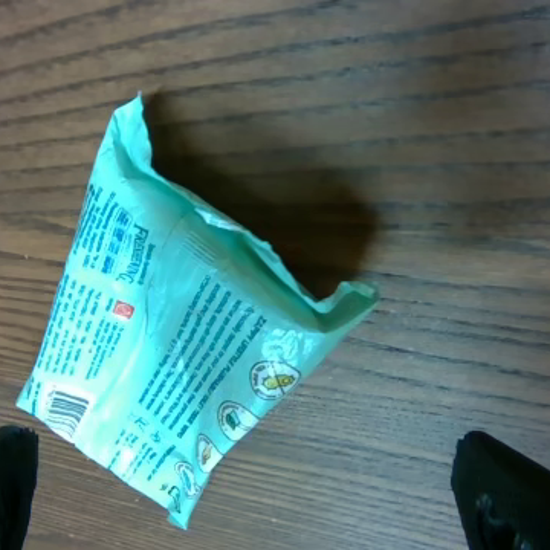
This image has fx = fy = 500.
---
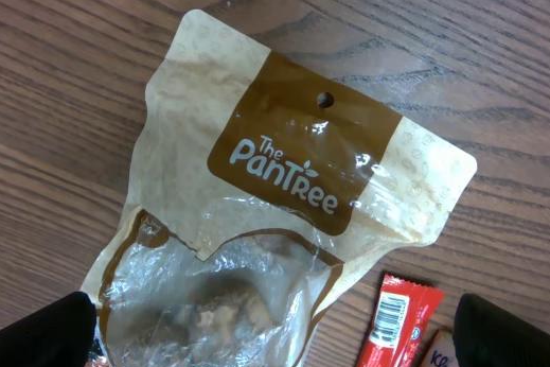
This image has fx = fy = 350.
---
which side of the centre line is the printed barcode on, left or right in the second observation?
right
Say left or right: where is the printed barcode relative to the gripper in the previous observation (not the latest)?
left
